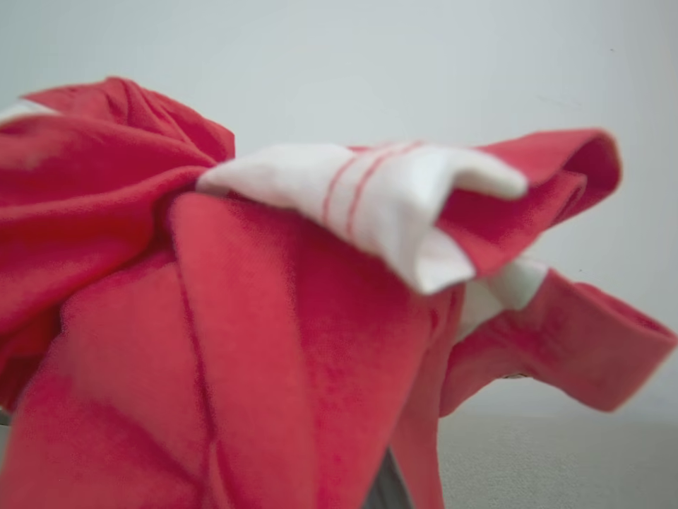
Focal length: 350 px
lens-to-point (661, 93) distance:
67.4 cm.
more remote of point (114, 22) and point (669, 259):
Point (669, 259).
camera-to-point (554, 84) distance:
65.1 cm.
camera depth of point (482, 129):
65.9 cm.
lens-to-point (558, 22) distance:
63.1 cm.
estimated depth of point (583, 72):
65.3 cm.
